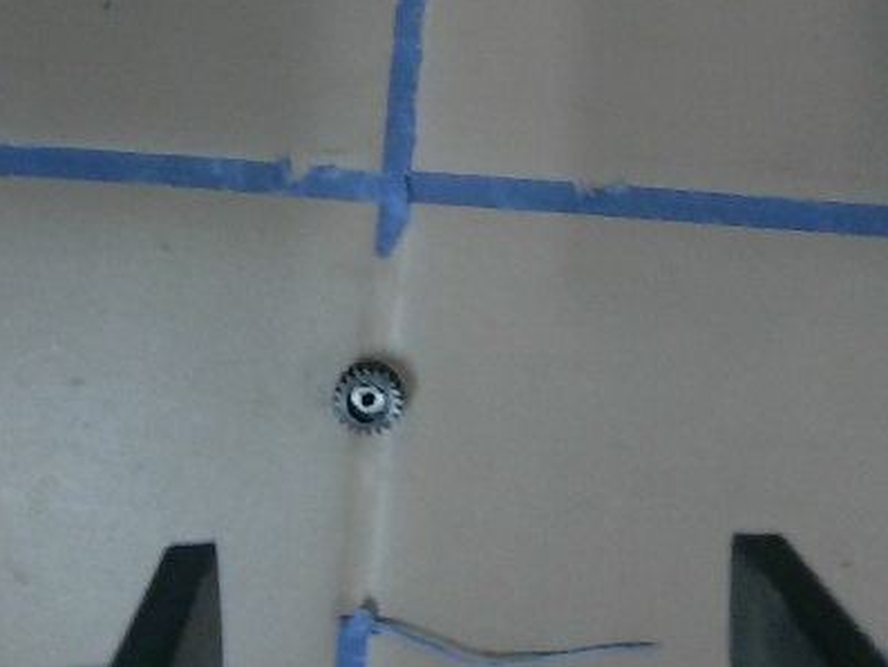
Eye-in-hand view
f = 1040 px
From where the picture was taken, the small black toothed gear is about 329 millimeters away.
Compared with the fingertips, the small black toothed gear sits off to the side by 19 millimeters to the left.
